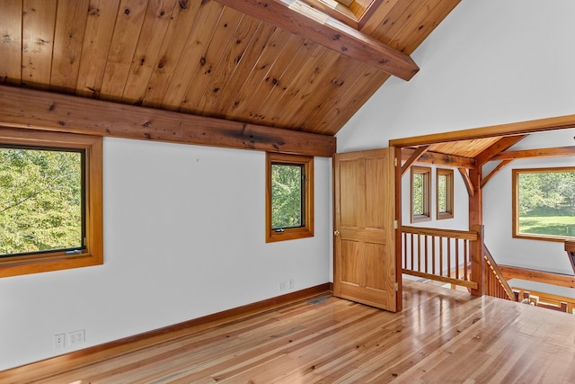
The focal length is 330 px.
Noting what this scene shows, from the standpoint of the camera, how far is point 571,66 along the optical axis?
2896 mm

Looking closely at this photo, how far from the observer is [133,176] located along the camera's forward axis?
317 cm

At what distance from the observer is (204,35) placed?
2.71m

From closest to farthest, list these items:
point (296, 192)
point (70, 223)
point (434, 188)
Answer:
point (70, 223) < point (296, 192) < point (434, 188)

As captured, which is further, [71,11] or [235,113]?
[235,113]

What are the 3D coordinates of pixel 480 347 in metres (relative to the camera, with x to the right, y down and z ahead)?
(1.82, 1.47, 3.13)

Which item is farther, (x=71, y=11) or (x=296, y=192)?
(x=296, y=192)

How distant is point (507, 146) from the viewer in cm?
698

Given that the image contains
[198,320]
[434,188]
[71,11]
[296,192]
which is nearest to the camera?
[71,11]

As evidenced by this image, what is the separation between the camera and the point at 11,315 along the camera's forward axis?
8.45 ft

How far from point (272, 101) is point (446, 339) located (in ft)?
10.1

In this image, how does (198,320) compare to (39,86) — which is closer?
(39,86)

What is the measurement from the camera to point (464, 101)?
3543mm

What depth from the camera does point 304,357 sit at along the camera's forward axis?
297 cm

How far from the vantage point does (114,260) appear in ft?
10.0

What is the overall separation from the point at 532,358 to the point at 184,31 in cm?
405

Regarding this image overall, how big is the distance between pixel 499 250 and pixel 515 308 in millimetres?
4567

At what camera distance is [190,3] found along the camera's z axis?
2445 millimetres

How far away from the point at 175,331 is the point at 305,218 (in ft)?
7.28

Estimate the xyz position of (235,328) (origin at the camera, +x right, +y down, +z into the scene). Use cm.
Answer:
(-56, 147, 358)

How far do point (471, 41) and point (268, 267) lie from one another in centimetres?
343

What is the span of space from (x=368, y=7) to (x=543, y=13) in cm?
160

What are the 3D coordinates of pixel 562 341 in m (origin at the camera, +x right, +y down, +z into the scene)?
(2.68, 1.45, 3.23)
